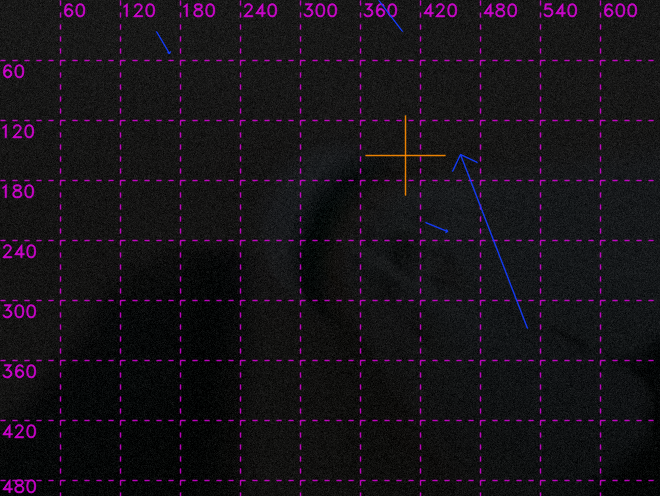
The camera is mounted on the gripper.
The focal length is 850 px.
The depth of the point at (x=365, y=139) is 15.9 cm.
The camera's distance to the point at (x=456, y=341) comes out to 9.0 cm.
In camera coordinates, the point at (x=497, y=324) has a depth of 8.9 cm.
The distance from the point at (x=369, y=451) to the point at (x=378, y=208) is 3.2 cm.
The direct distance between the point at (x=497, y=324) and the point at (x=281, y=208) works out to 4.4 cm.
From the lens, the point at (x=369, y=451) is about 10.9 cm away.
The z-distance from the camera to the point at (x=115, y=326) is 8.0 cm.
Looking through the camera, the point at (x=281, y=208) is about 12.3 cm away.
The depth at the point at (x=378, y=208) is 11.5 cm.
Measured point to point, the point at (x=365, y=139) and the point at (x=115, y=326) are 8.8 cm apart.
